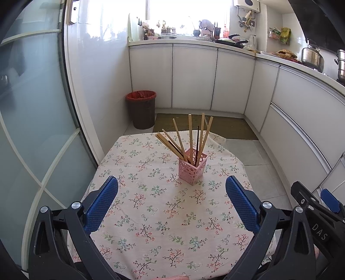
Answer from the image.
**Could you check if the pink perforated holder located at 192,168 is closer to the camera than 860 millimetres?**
Yes.

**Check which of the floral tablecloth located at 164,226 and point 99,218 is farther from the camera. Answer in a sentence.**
Of the pair the floral tablecloth located at 164,226 and point 99,218, the one farther out is the floral tablecloth located at 164,226.

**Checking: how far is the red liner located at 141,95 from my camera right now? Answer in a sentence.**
The estimated depth of the red liner located at 141,95 from the camera is 1186 millimetres.

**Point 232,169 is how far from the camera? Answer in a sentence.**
In this image, the depth of point 232,169 is roughly 505 millimetres.

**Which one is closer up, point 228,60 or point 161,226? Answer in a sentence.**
Between point 161,226 and point 228,60, the nearer to the camera turns out to be point 161,226.

